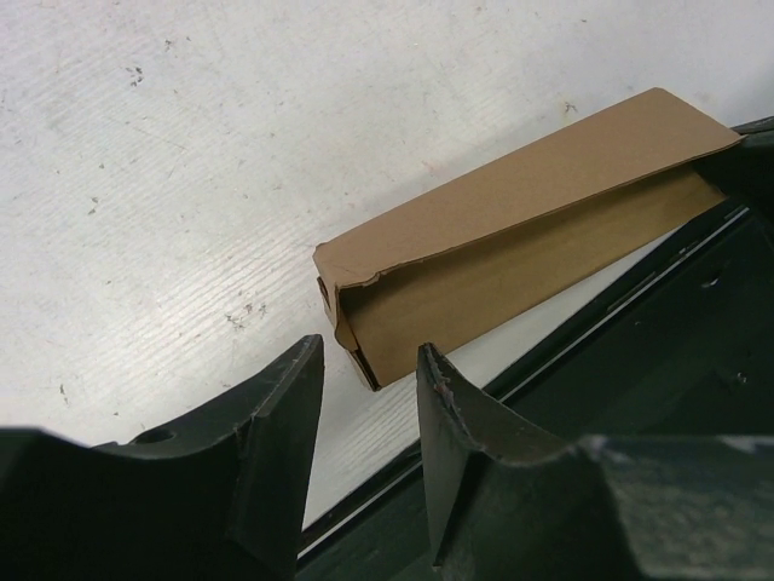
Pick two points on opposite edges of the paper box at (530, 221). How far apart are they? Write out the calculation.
Actual size ≈ 6.2 cm
Edges: (499, 159), (563, 288)
Size in the image = √((563 − 499)² + (288 − 159)²) = 144 px
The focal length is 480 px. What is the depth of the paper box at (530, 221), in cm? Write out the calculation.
Depth = focal length × actual size ÷ size in the image = 480 × 6.2 ÷ 144 = 20.7 cm
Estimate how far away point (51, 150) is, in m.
0.261
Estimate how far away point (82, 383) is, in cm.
25.5
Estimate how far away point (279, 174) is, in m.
0.277
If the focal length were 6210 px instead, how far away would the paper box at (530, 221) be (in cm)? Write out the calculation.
Depth = focal length × actual size ÷ size in the image = 6210 × 6.2 ÷ 144 = 267.4 cm
